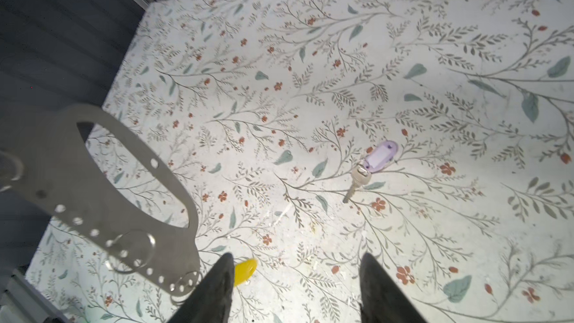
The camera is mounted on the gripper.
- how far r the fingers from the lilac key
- 0.231 meters
